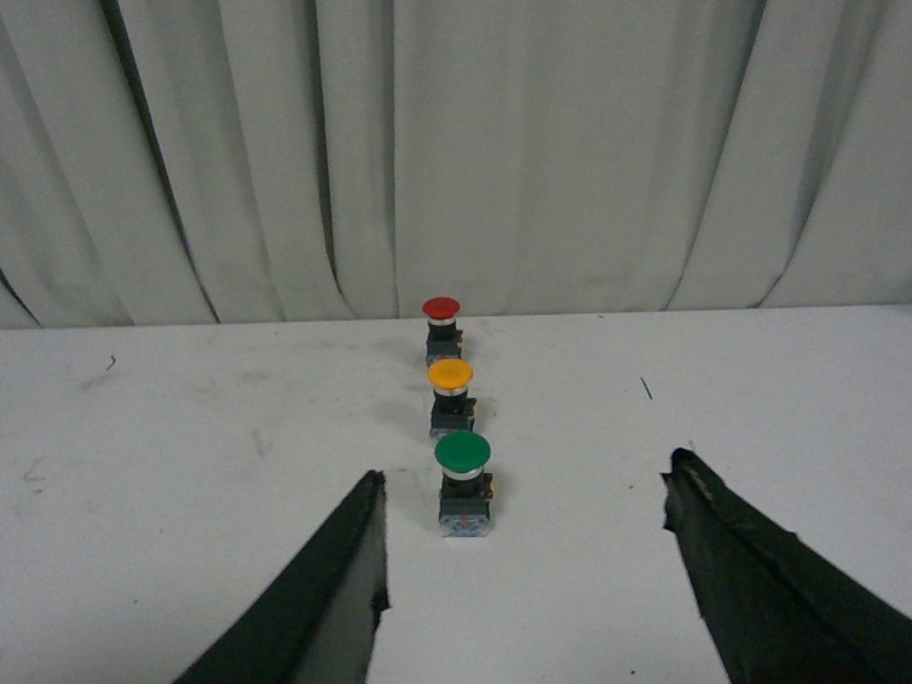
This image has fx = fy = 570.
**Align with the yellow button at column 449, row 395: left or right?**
left

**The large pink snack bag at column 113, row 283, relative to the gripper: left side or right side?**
I don't see any large pink snack bag in this image.

